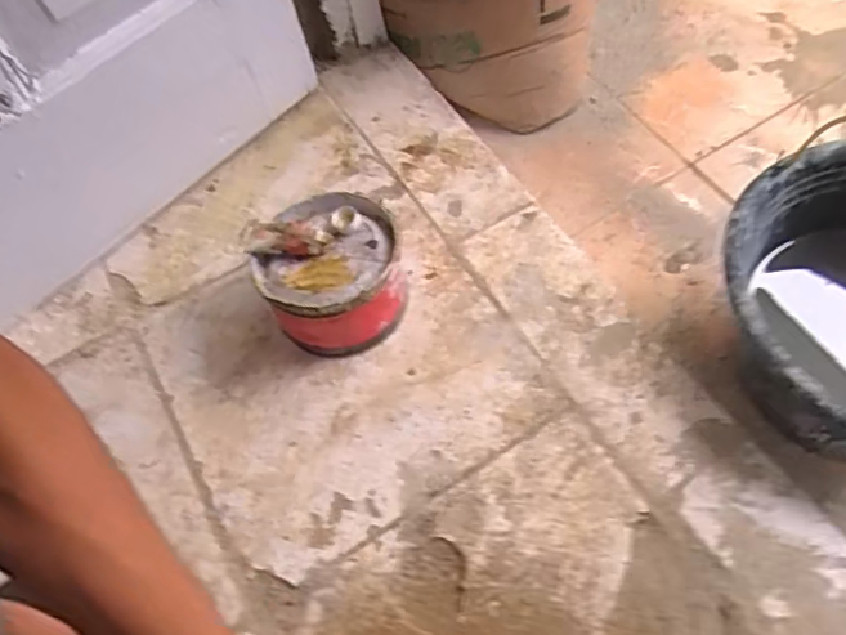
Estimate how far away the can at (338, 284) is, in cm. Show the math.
Opposite edges: (327, 192), (327, 357)
Physical size ≈ 15.1 cm
Size in pixels = 357 - 192 = 165 px
Focal length ≈ 720 px
Depth = focal length × physical size / size in pixels = 720 × 15.1 / 165 = 65.9 cm
